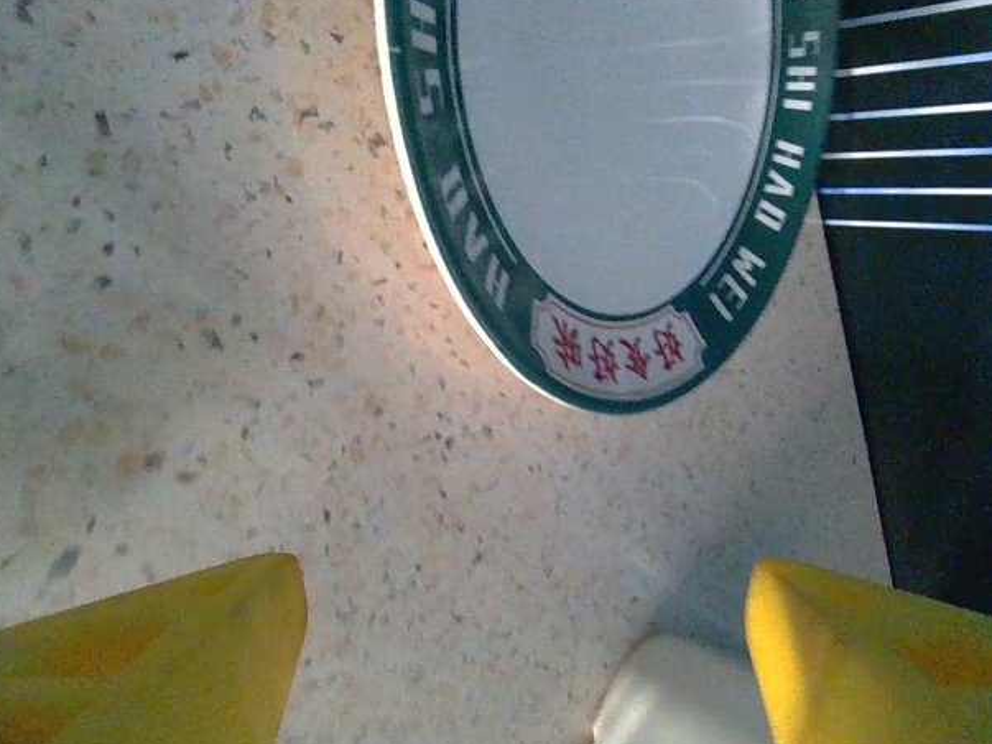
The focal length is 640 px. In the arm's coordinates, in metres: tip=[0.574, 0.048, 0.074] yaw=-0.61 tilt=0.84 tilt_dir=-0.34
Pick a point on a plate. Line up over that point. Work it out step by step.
Plate: at (607, 127)
Going straight down, the gripper lands at: (326, 477)
Gap right in the picture ≈ 0.083 m
Gap up in the picture ≈ 0.070 m
Picture right, in the arm's axes = (cos(yaw), sin(yaw)) = (cos(-0.61), sin(-0.61)) = (0.820, -0.573)
Picture up, in the arm's axes = (-sin(yaw), cos(yaw)) = (0.573, 0.820)
Move = gap right × picture right + gap up × picture up = 0.083 × (0.820, -0.573) + 0.070 × (0.573, 0.820) = (0.108, 0.010) m
Target = tip + move = (0.574, 0.048) + (0.108, 0.010) = (0.682, 0.058) m
Distance to move = √(0.108² + 0.010²) = 0.108 m
Lined up already (within 0.02 m)? 0.108 ≥ 0.02, so no
